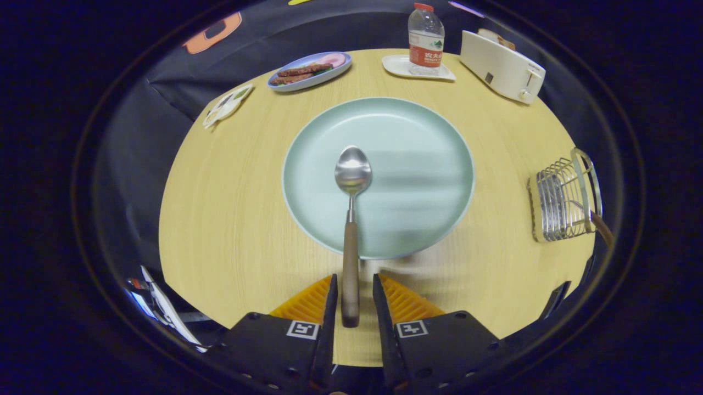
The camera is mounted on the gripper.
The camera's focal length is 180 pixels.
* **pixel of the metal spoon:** (352,174)
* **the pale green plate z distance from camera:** 18.5 centimeters.
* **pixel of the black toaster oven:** No black toaster oven visible.
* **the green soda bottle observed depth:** No green soda bottle visible.
